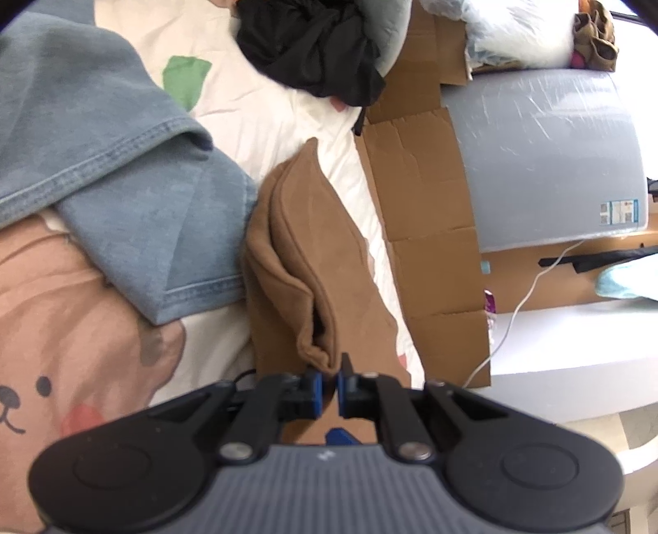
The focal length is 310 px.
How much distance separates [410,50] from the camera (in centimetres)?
51.4

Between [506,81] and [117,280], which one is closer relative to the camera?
[117,280]

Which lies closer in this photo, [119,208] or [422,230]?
[119,208]

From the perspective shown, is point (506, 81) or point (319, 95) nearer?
point (319, 95)

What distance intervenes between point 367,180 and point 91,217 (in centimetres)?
61.3

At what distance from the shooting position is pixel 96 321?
13.8cm

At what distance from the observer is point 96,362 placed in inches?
5.26

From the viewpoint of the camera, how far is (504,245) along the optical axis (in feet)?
2.239

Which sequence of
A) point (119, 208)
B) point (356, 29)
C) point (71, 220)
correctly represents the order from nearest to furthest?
point (71, 220)
point (119, 208)
point (356, 29)

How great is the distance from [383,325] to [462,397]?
0.438 metres

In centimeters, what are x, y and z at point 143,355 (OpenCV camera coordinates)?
(-11.6, 4.2, 16.5)

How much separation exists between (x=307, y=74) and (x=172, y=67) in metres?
0.191

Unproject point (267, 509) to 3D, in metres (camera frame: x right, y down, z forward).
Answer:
(-0.010, 0.040, 0.043)

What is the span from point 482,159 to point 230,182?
0.631 meters

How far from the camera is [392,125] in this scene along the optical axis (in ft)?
2.108

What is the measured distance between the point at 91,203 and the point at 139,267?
0.049 meters

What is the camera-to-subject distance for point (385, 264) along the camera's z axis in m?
0.623

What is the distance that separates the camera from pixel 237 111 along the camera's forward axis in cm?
24.6

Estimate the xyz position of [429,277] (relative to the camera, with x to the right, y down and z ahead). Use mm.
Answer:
(262, -31, 730)

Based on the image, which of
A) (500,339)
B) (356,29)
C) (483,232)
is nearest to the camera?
(356,29)

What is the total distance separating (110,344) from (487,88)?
82.4 cm

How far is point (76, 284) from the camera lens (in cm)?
12.8

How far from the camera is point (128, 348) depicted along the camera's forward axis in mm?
155
